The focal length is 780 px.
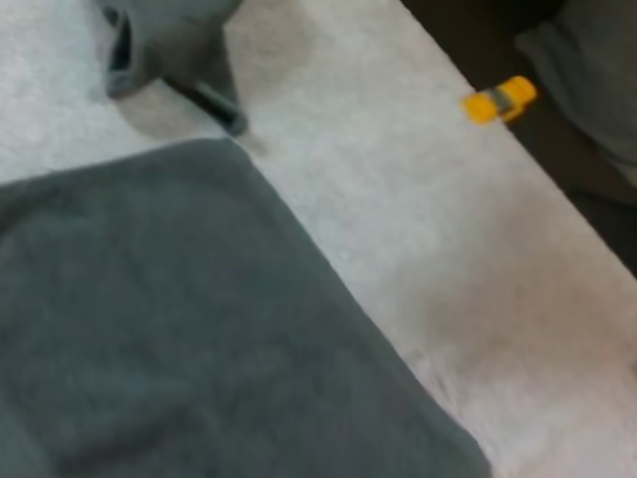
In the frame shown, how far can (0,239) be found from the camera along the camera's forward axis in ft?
1.137

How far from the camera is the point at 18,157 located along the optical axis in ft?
1.209

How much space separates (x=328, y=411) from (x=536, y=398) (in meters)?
0.153

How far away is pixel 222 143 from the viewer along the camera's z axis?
0.439 meters

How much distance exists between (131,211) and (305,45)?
186 millimetres

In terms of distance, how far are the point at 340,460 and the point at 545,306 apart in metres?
0.207

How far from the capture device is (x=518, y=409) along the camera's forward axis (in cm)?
46.7

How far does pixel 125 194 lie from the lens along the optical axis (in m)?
0.391

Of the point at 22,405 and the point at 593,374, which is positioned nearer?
the point at 22,405

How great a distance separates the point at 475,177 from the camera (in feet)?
1.794

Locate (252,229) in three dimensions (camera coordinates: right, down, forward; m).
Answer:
(-0.036, -0.005, 0.423)

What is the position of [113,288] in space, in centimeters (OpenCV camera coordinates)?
(-9.6, 2.3, 36.4)

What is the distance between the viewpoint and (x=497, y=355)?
479mm

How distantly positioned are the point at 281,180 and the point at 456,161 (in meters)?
0.151

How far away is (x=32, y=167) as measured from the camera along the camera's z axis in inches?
14.59

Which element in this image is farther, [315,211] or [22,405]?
[315,211]

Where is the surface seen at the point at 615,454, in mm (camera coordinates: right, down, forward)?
(187, 136, 495)

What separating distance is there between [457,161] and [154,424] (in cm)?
29.5

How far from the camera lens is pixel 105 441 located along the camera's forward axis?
33.1cm

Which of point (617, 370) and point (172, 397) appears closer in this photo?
point (172, 397)

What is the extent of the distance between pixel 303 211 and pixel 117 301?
0.423 ft
